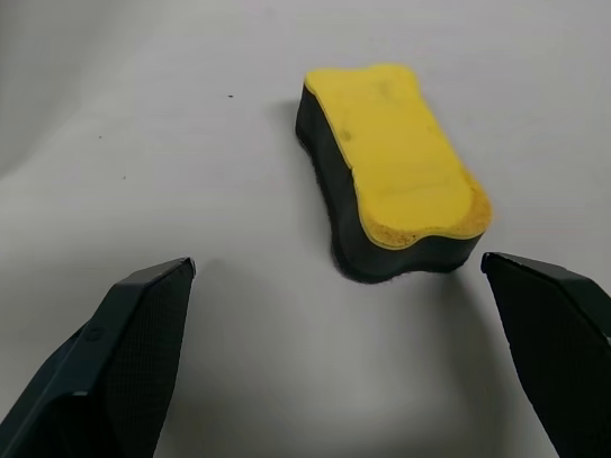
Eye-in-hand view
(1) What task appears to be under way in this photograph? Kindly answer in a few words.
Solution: Apparently reaching to grasp an eraser.
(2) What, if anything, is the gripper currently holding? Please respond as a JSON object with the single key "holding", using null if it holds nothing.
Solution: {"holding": null}
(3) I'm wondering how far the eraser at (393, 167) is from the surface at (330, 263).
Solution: 0.029m
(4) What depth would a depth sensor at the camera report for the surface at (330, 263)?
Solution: 0.113m
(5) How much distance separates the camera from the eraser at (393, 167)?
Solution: 0.105m
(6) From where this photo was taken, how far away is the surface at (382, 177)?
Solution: 0.103m
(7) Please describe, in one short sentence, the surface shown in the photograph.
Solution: The surface is smooth, plain and whitish-grey, with a few small dark specks.
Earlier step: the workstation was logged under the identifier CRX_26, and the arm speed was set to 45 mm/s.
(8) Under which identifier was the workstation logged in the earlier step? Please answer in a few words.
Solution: Identifier CRX_26.
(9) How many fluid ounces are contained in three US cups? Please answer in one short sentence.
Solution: Three US cups contain 24 US fluid ounces.
